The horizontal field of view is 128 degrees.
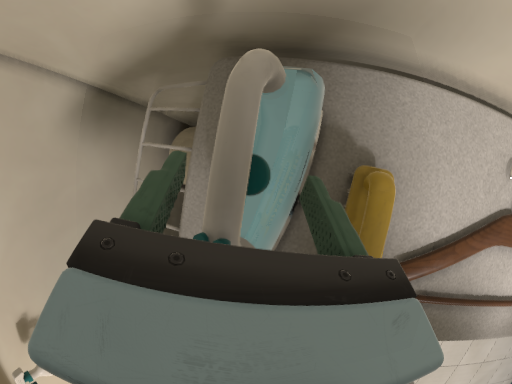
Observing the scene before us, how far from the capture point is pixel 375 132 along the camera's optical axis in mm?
258

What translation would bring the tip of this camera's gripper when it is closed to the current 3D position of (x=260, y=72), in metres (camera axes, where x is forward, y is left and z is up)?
(0.007, -0.010, 0.081)

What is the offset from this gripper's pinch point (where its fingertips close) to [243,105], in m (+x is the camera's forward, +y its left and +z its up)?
(0.003, 0.002, 0.051)

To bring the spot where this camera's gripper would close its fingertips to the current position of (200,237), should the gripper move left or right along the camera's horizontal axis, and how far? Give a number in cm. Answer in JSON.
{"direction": "left", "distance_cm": 3.4}

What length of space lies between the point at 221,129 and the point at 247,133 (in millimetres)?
19

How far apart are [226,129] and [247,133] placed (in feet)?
0.050

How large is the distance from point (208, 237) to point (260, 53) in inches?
6.06

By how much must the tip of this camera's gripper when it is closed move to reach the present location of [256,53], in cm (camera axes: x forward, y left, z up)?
(1.4, -0.7, 10.3)

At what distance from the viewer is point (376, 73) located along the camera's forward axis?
0.253 meters

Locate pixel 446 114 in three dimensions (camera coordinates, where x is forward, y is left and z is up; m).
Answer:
(0.226, -0.262, 0.106)

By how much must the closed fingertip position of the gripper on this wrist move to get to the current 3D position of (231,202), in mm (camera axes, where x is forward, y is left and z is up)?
(12, 11, -18)

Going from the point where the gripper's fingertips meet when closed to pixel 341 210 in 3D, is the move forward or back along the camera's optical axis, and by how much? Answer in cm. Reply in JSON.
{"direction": "back", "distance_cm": 3.0}

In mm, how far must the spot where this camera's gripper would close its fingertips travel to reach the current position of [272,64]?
101

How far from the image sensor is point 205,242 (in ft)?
0.212

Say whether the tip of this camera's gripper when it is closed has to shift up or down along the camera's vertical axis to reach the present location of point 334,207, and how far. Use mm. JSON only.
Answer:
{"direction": "down", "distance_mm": 19}

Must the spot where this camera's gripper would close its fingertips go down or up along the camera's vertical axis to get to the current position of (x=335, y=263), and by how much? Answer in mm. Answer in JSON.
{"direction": "down", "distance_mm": 34}

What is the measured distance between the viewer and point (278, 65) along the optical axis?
7.33 inches

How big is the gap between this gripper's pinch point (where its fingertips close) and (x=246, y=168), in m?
0.016

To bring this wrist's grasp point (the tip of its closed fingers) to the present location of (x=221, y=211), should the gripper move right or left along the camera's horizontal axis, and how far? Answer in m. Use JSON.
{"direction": "left", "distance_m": 0.018}

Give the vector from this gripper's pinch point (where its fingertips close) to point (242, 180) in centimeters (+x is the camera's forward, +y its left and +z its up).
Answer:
(1.5, 0.3, -0.2)
